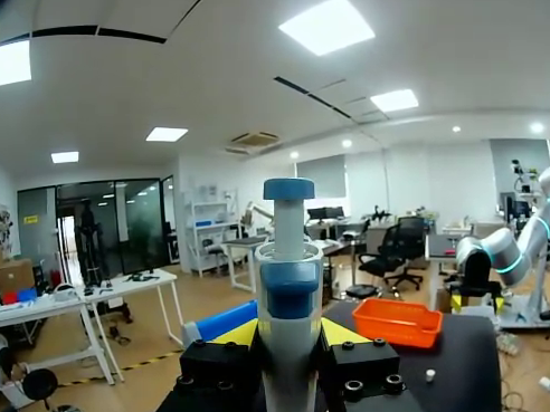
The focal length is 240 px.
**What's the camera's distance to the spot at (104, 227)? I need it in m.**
4.52

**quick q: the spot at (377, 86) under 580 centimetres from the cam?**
yes

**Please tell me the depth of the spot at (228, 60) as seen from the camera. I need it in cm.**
192

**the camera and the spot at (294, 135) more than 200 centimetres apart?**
yes

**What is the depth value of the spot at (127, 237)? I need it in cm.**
491

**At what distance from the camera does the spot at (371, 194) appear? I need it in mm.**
5312

